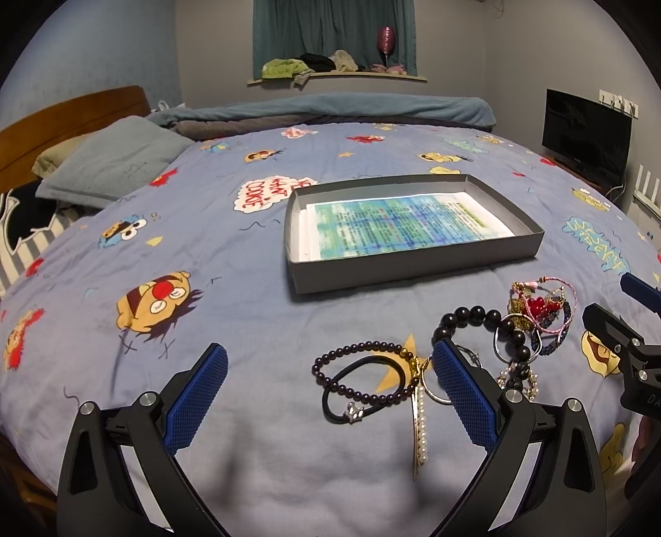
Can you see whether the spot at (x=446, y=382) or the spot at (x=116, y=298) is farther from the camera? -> The spot at (x=116, y=298)
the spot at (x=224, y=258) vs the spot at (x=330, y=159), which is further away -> The spot at (x=330, y=159)
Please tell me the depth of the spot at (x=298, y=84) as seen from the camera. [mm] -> Around 1771 mm
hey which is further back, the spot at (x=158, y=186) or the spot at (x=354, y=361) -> The spot at (x=158, y=186)
